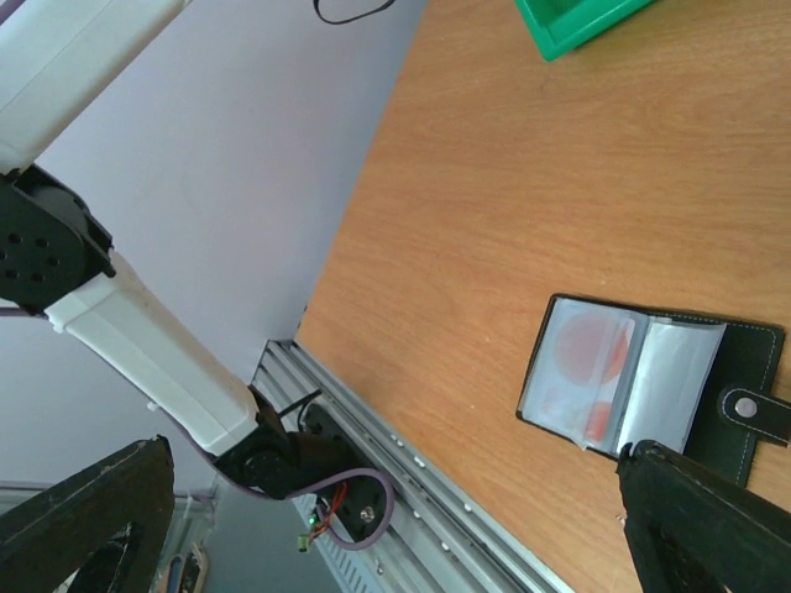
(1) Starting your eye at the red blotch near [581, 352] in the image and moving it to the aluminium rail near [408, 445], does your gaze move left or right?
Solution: Left.
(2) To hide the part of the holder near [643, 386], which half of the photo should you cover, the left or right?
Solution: Right.
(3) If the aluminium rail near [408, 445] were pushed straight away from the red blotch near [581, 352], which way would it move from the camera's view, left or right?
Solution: Left.
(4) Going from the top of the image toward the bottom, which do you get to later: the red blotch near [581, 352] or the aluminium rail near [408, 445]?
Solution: The aluminium rail.
